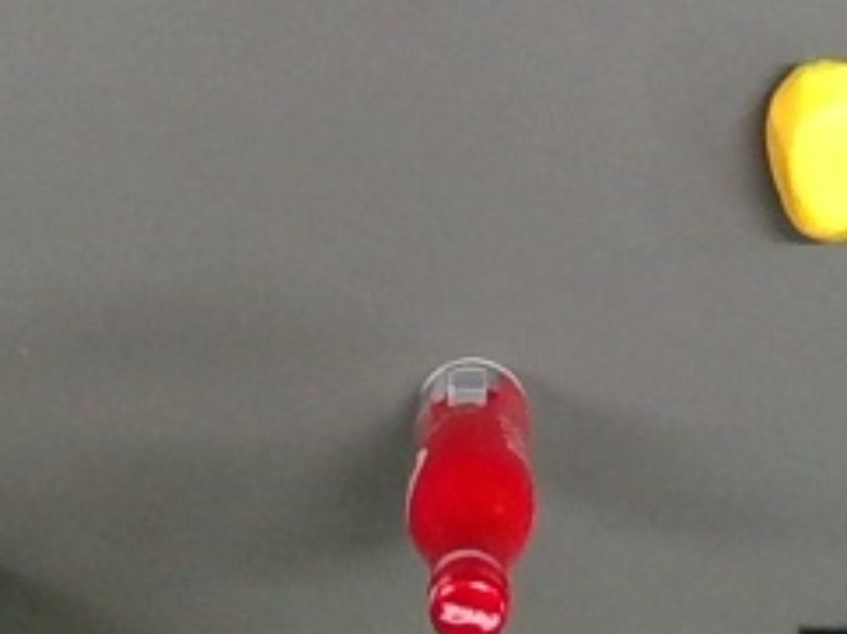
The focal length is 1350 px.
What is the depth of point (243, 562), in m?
0.664
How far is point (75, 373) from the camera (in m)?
0.642
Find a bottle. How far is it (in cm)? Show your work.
Pixel: (470, 502)
Opposite edges: (407, 502), (533, 502)
Size in the image = 533 − 407 = 126 px
Real size ≈ 4.9 cm
Distance from the camera = focal length × real size ÷ size in the image = 1350 × 4.9 ÷ 126 = 52.5 cm
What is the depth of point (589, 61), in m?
0.611
